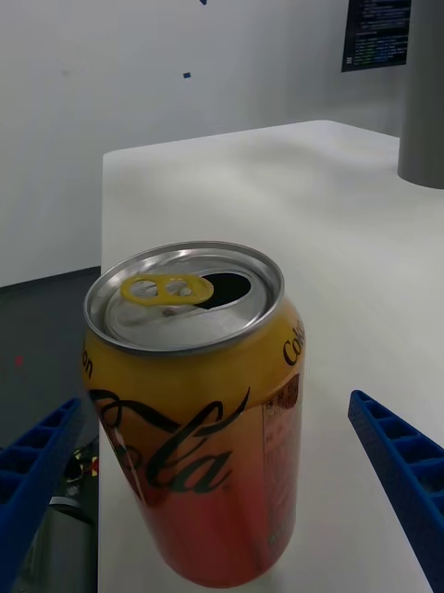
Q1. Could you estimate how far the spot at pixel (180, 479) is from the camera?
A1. Roughly 0.094 metres.

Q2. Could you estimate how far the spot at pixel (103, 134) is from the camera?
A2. Roughly 1.658 metres.

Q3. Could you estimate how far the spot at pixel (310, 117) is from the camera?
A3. Roughly 1.785 metres.

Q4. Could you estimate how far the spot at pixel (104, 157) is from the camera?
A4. Roughly 0.858 metres.

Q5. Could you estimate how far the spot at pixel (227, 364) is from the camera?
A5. Roughly 0.082 metres.

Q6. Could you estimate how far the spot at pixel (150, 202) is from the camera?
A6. Roughly 0.550 metres.

